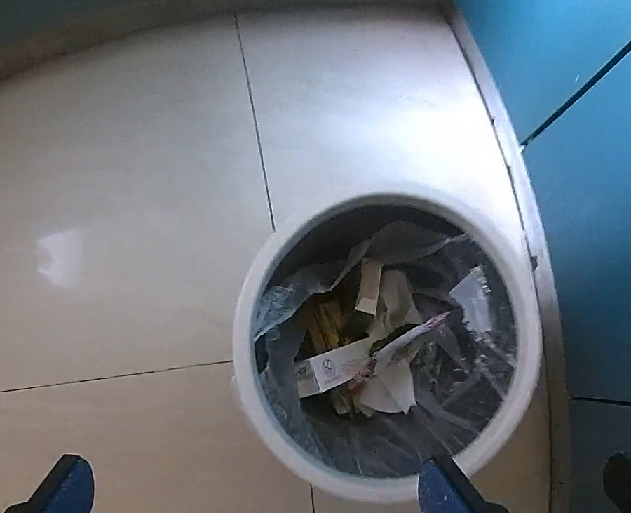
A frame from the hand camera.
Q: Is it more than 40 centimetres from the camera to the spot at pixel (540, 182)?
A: Yes.
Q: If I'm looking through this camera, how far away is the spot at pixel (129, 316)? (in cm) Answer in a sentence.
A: The spot at pixel (129, 316) has a depth from the camera of 57.0 centimetres.
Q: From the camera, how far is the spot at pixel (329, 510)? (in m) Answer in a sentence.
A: Measured from the camera, the spot at pixel (329, 510) is 0.532 metres away.
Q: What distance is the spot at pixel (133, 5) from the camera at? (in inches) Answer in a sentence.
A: The spot at pixel (133, 5) lies at roughly 23.7 inches from the camera.
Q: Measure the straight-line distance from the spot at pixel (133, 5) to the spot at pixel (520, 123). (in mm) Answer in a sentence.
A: The direct distance between the spot at pixel (133, 5) and the spot at pixel (520, 123) works out to 648 millimetres.
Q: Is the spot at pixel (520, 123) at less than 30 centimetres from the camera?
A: No.
